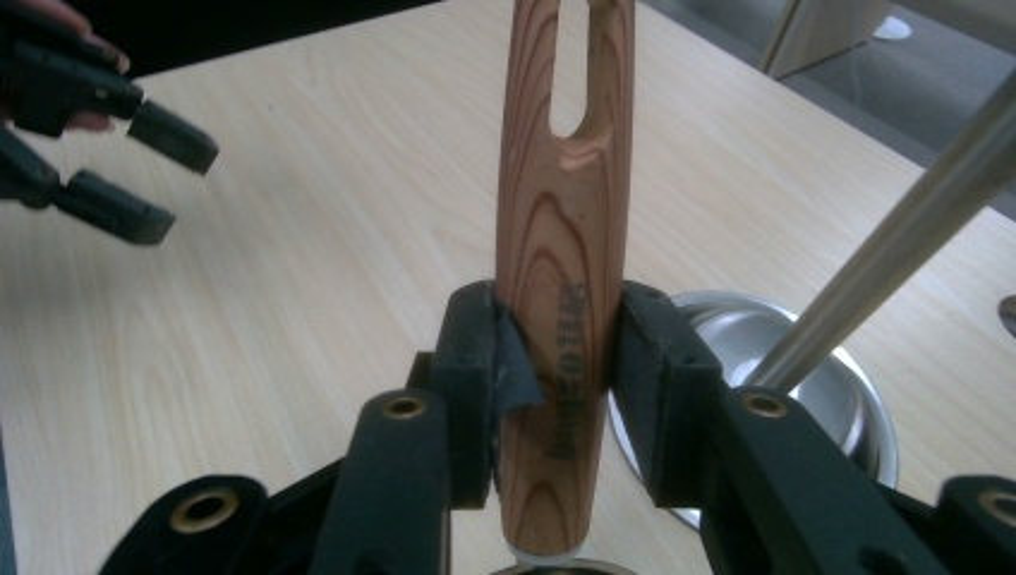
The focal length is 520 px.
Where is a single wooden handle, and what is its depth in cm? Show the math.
Location: (564, 276)
Opposite edges: (498, 273), (622, 281)
Span in pixels = √((622 - 498)² + (281 - 273)²) = 124 px
Physical span ≈ 2.2 cm
Depth = focal length × physical span / span in pixels = 520 × 2.2 / 124 = 9.2 cm
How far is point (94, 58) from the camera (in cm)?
25.9
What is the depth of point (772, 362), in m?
0.224
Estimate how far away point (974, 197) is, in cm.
14.7
